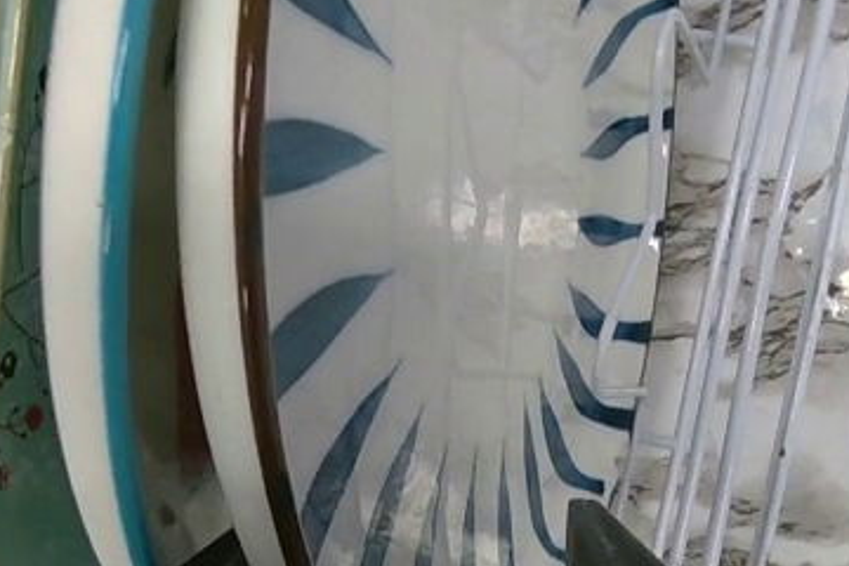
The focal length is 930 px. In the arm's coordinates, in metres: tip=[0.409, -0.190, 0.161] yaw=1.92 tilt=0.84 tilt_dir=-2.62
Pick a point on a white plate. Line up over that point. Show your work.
White plate: pixel (416, 79)
Spot straight below the gripper: (473, 493)
Offset right in the image ≈ -0.003 m
Offset up in the image ≈ 0.070 m
Image right, in the arm's axes = (cos(yaw), sin(yaw)) = (cos(1.92), sin(1.92)) = (-0.342, 0.940)
Image up, in the arm's axes = (-sin(yaw), cos(yaw)) = (-0.940, -0.342)
Move = offset right × image right + offset up × image up = -0.003 × (-0.342, 0.940) + 0.070 × (-0.940, -0.342) = (-0.065, -0.027) m
Target = tip + move = (0.409, -0.190) + (-0.065, -0.027) = (0.344, -0.217) m
Length of the move = √((-0.065)² + (-0.027)²) = 0.070 m
Lined up before the move (within 0.02 m)? 0.070 ≥ 0.02, so no
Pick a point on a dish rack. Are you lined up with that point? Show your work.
Dish rack: pixel (741, 53)
Spot straight below the gripper: (473, 493)
Offset right in the image ≈ 0.060 m
Offset up in the image ≈ 0.115 m
Image right, in the arm's axes = (cos(yaw), sin(yaw)) = (cos(1.92), sin(1.92)) = (-0.342, 0.940)
Image up, in the arm's axes = (-sin(yaw), cos(yaw)) = (-0.940, -0.342)
Move = offset right × image right + offset up × image up = 0.060 × (-0.342, 0.940) + 0.115 × (-0.940, -0.342) = (-0.129, 0.017) m
Target = tip + move = (0.409, -0.190) + (-0.129, 0.017) = (0.280, -0.173) m
Length of the move = √((-0.129)² + 0.017²) = 0.130 m
Lined up (within 0.02 m)? 0.130 ≥ 0.02, so no
